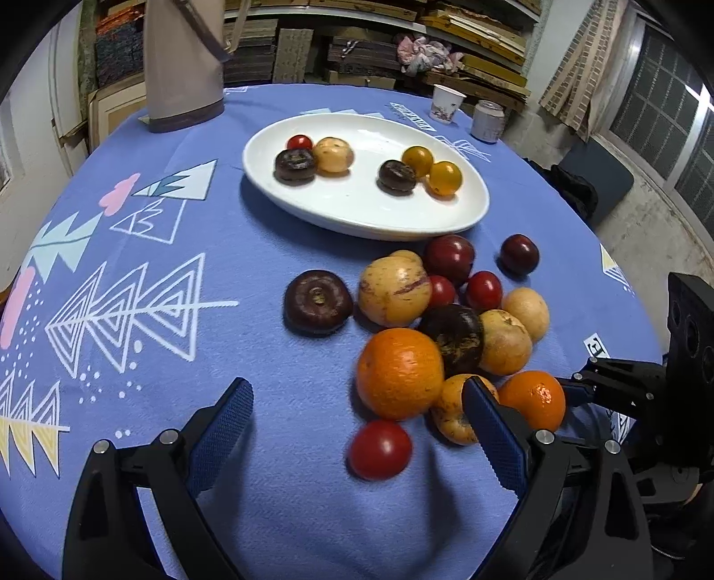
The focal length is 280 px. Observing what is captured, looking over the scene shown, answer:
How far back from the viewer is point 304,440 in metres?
0.131

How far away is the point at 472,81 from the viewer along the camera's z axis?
1.054m

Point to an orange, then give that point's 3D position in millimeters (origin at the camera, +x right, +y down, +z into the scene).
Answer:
[400, 373], at (19, 31, 120)

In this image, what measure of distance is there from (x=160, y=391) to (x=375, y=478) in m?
0.130

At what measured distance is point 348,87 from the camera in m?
0.567

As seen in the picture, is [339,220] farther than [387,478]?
Yes

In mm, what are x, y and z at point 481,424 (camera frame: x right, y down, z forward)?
(48, 47, 92)

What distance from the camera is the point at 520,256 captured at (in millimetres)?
216

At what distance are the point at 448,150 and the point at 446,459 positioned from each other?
34.6cm

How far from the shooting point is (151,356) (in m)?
0.136

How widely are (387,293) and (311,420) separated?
0.268 ft

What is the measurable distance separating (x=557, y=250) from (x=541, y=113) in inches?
65.30

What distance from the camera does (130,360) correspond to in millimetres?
130

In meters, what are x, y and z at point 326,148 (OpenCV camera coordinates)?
(-0.031, -0.154, 0.239)

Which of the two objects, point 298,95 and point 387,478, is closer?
point 387,478

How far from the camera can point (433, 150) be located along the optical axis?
1.040 ft

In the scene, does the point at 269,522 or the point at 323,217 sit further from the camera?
the point at 323,217

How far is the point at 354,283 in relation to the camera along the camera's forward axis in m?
0.197
